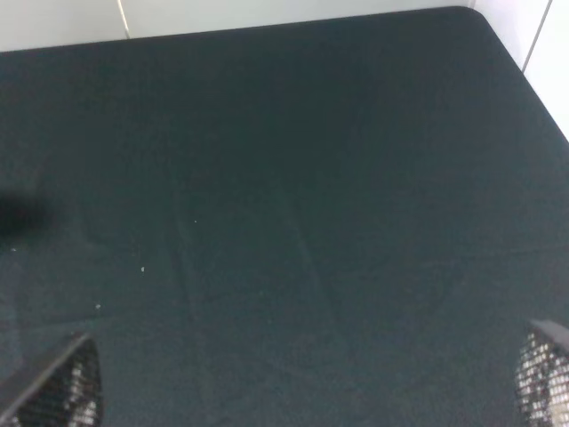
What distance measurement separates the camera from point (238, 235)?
450mm

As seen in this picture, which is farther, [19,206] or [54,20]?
[54,20]

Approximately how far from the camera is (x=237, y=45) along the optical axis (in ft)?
2.041

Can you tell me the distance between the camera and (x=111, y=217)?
46.2cm

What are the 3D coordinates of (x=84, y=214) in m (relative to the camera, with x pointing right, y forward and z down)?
(-0.172, 0.465, 0.001)

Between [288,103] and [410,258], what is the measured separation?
216 millimetres

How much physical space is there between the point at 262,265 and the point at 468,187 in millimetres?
198

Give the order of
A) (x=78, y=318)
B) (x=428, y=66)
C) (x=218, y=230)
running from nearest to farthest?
(x=78, y=318), (x=218, y=230), (x=428, y=66)

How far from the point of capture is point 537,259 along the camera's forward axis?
0.435 metres

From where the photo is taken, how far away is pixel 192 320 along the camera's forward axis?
0.401 m

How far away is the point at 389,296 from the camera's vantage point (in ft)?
1.355

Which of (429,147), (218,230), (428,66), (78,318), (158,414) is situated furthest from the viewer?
(428,66)

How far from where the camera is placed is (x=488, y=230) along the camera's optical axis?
0.452m

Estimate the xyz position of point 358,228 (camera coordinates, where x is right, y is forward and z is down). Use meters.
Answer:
(0.061, 0.454, 0.012)

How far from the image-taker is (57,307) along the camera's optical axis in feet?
1.340

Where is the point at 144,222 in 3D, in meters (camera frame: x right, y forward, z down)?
(-0.120, 0.458, 0.007)

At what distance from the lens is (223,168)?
498 millimetres

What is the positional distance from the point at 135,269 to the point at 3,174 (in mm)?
171

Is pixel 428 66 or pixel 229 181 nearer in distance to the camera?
pixel 229 181

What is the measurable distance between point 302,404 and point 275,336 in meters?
0.052

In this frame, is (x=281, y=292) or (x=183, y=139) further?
(x=183, y=139)

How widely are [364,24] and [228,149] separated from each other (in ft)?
0.850

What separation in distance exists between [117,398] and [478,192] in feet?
1.101
